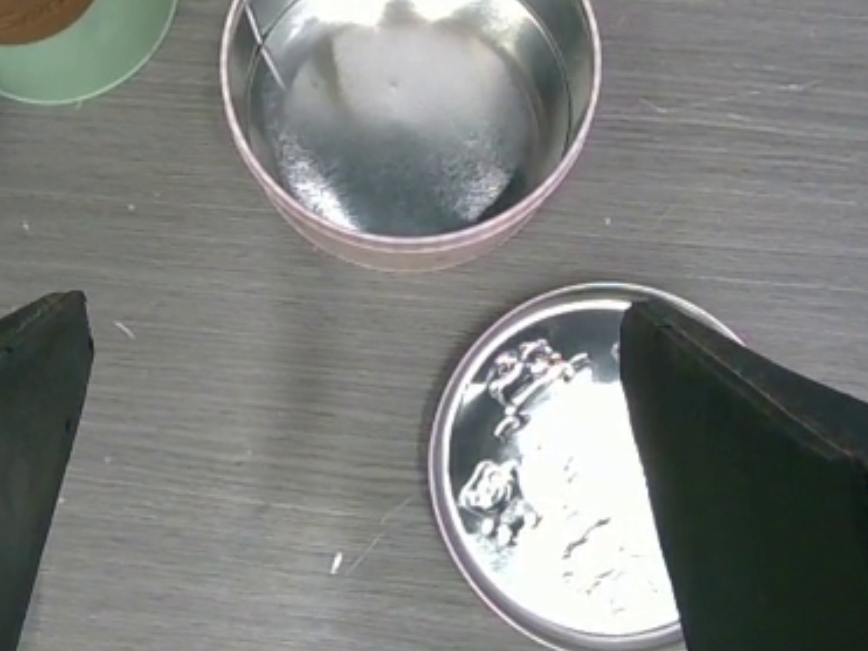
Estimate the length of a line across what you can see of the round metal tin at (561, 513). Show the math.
True size ≈ 13.8 cm
Edge pixels: (540, 641), (601, 283)
Size in the image = √((601 − 540)² + (641 − 283)²) = 363 px
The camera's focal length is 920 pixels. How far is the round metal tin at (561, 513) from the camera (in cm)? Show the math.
Depth = focal length × true size / size in the image = 920 × 13.8 / 363 = 35.0 cm
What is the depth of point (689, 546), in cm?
11.9
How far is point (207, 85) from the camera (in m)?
0.394
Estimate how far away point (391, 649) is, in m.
0.346
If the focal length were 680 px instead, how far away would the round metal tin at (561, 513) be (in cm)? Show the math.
Depth = focal length × true size / size in the image = 680 × 13.8 / 363 = 25.9 cm
